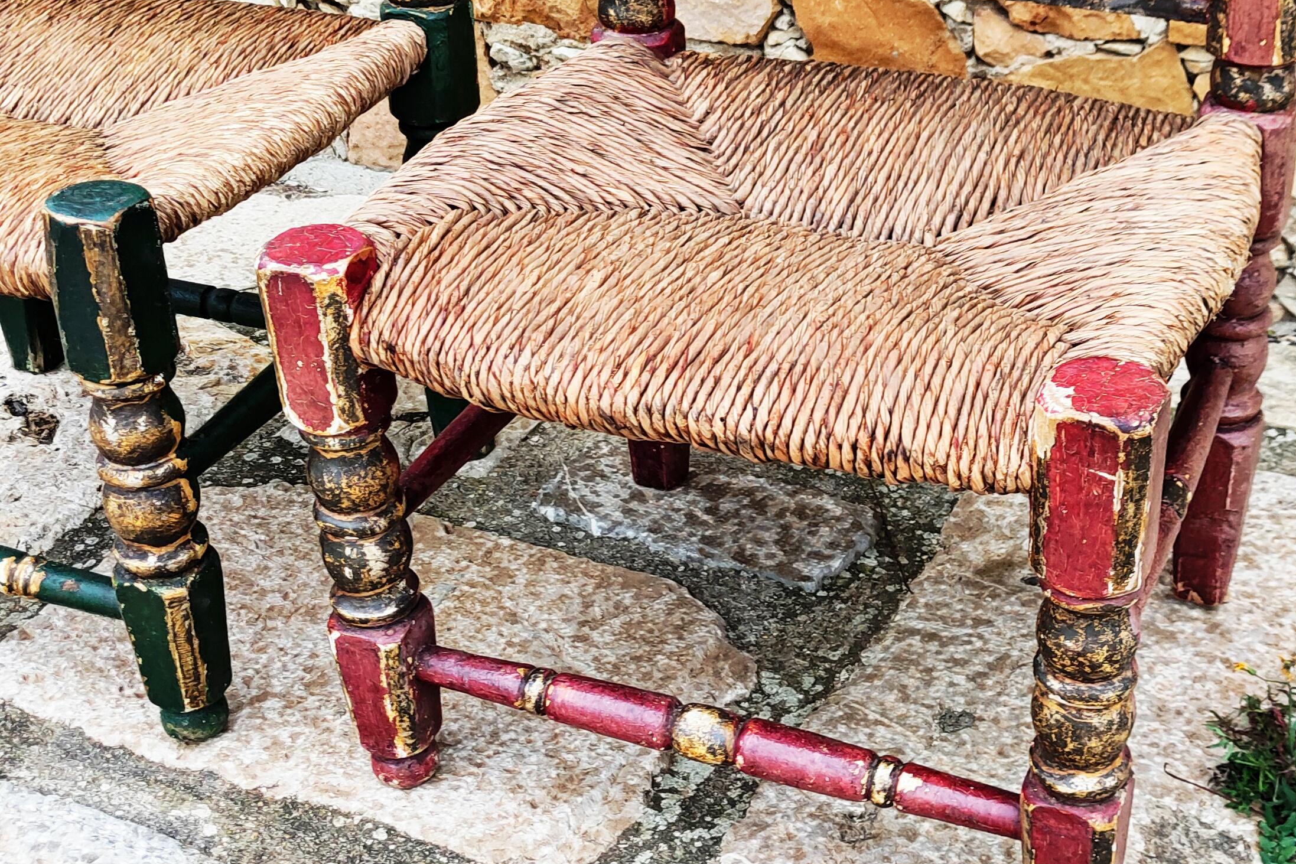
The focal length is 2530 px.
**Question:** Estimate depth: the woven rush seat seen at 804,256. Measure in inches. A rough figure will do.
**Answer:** Somewhere near 61in.

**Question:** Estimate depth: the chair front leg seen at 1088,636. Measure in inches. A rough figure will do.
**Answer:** Somewhere near 55in.

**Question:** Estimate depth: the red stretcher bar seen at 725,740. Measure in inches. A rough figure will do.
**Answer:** Somewhere near 60in.

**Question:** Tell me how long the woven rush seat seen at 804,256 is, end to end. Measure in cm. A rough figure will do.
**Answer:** It's about 52cm long.

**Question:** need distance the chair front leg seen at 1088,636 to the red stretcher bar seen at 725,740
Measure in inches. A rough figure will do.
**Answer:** ~10in

